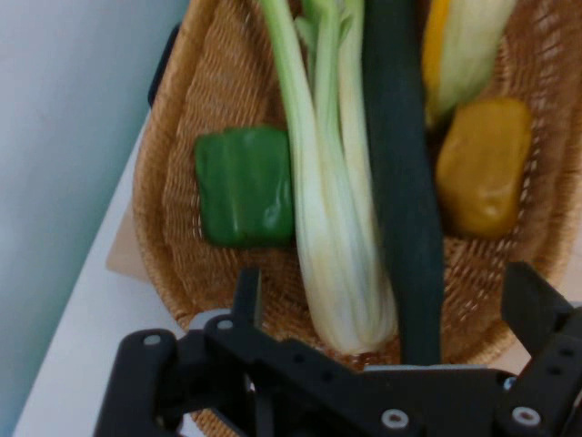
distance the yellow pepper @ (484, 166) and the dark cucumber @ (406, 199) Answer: I get 51 millimeters.
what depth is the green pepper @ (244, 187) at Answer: Somewhere near 346 millimeters.
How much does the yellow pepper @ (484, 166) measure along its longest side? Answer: Somewhere around 88 millimeters.
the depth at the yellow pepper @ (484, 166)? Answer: The yellow pepper @ (484, 166) sits about 330 millimeters away.
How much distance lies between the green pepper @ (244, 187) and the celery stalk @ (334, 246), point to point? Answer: They're about 68 millimeters apart.
